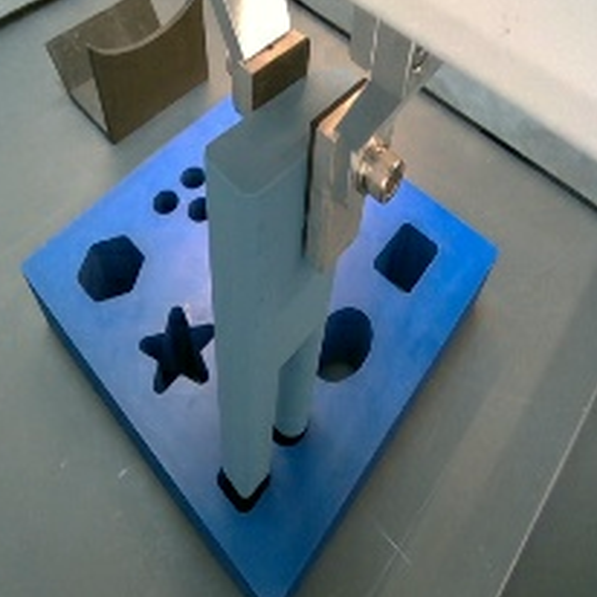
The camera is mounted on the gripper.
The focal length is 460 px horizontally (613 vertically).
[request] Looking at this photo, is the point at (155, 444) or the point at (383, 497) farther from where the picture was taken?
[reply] The point at (383, 497) sits farther back.
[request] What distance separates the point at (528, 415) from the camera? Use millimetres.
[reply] Estimated at 314 millimeters.
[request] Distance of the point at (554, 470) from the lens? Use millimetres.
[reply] Somewhere near 297 millimeters.
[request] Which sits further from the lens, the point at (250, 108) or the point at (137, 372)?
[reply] My answer is the point at (137, 372).
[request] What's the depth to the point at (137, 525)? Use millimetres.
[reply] Around 265 millimeters.
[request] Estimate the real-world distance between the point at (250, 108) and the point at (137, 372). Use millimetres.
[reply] Best guess: 167 millimeters.
